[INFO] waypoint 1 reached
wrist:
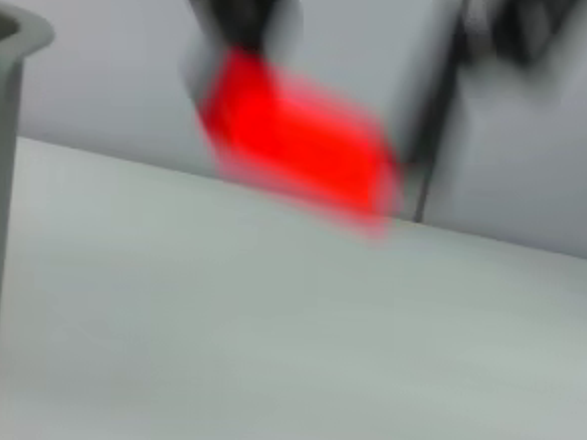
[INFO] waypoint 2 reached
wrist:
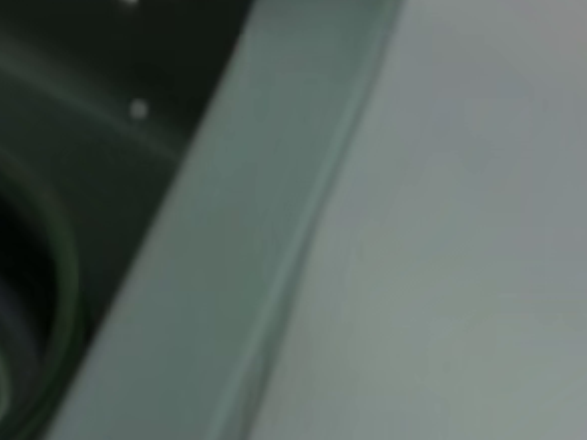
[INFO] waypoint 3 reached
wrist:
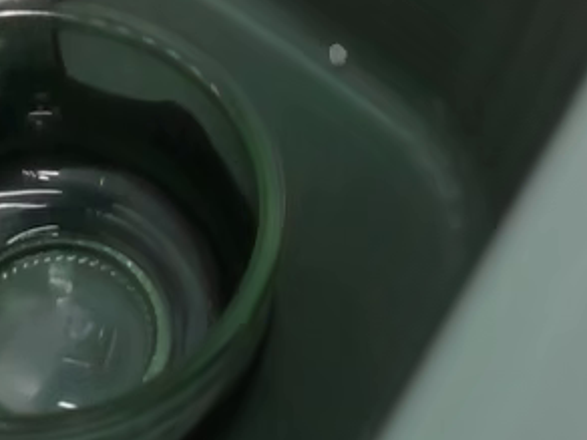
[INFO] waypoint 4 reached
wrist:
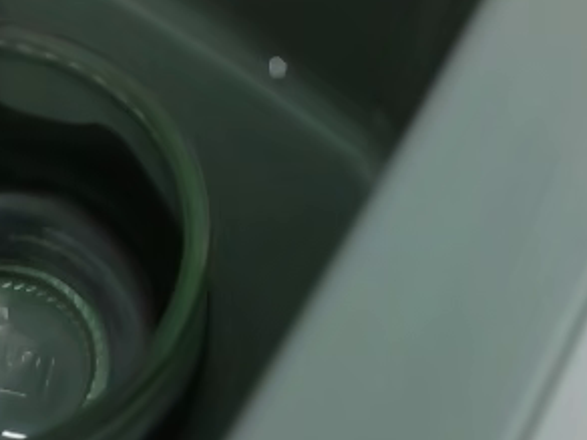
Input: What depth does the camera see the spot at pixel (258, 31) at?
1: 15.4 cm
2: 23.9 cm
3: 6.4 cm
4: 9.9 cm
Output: 2
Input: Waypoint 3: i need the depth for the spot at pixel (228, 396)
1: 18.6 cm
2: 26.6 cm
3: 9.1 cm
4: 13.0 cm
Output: 1
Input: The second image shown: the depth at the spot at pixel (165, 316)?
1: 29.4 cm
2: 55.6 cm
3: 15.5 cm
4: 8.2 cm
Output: 4
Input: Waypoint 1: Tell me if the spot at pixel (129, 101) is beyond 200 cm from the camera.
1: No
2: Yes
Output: 1
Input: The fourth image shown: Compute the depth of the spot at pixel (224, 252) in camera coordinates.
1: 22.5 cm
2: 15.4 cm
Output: 1
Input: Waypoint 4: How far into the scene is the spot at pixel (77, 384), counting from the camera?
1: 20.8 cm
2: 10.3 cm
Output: 1
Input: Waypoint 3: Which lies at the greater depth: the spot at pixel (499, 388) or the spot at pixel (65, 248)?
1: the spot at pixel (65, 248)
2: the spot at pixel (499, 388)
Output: 1
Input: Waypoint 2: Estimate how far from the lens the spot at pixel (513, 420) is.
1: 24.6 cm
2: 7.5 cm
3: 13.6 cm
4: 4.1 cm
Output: 1
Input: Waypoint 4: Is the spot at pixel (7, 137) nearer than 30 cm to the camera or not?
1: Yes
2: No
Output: 1
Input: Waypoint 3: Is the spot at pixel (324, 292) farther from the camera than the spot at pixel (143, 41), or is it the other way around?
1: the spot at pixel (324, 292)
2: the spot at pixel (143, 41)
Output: 1
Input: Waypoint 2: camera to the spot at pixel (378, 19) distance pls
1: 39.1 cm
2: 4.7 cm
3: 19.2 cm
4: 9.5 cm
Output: 4
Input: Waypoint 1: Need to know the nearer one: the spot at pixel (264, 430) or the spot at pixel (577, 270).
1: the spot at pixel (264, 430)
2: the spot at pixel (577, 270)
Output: 1
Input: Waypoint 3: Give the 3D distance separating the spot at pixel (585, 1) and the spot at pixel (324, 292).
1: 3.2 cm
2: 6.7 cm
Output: 2
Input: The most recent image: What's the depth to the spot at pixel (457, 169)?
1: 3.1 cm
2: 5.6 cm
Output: 2
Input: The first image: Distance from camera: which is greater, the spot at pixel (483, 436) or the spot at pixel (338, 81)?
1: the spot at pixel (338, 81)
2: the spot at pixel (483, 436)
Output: 1
